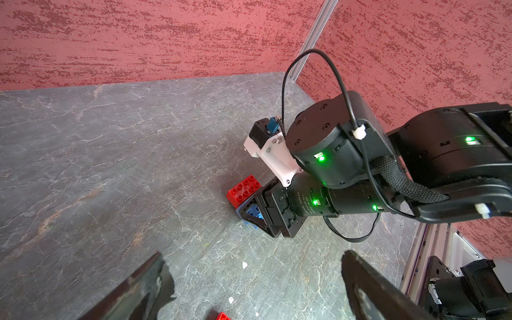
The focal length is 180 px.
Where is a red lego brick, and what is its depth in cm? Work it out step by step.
Location: (246, 188)
Edges: (230, 201), (256, 179)
Size in pixels = √((256 - 230)² + (201 - 179)²) = 34 px
Actual size ≈ 6.6 cm
Depth = focal length × actual size / size in pixels = 180 × 6.6 / 34 = 34.9 cm
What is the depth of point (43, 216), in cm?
24.2
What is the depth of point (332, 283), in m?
0.333
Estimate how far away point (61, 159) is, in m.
0.289
